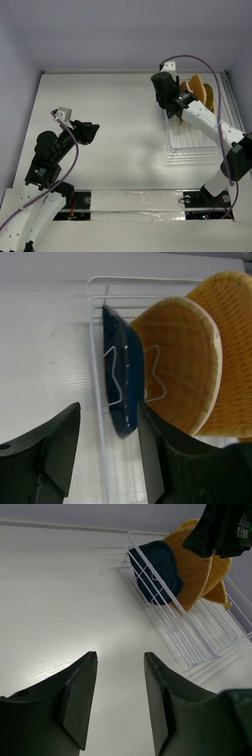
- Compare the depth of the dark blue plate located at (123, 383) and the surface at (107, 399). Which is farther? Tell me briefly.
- Looks like the surface at (107, 399).
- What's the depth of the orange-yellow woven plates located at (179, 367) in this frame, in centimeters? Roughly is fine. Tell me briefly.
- I'd say 30 centimetres.
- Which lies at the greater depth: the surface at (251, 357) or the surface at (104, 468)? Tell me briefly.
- the surface at (104, 468)
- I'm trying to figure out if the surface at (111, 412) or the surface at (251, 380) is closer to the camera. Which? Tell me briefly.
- The surface at (251, 380) is in front.
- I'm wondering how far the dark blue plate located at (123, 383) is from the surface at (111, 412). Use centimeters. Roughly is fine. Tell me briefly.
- The distance is about 9 centimetres.
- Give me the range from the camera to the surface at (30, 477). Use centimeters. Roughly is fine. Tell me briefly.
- I'd estimate 6 centimetres.
